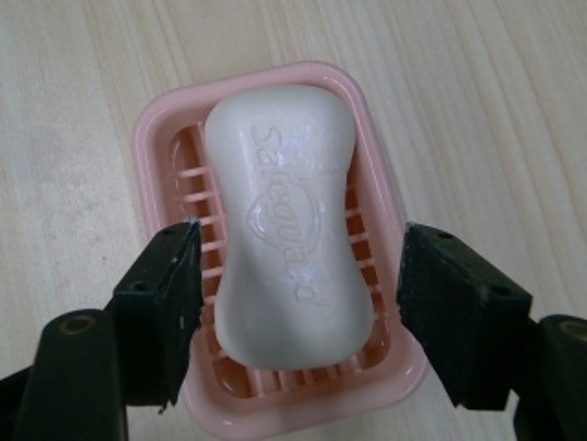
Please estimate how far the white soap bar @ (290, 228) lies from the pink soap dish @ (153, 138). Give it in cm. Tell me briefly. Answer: roughly 5.8 cm
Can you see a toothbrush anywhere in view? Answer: No, there's no toothbrush.
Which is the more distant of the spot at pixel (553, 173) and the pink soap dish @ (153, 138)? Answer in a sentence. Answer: The spot at pixel (553, 173) is the more distant one.
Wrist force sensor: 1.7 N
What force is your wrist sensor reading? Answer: 1.7 N
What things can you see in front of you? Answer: A bar of soap, a pink soap dish, a pale wood-grain surface and black gripper fingers.
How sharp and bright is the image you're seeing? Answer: It's a little soft and dim, but the main details are still clear.
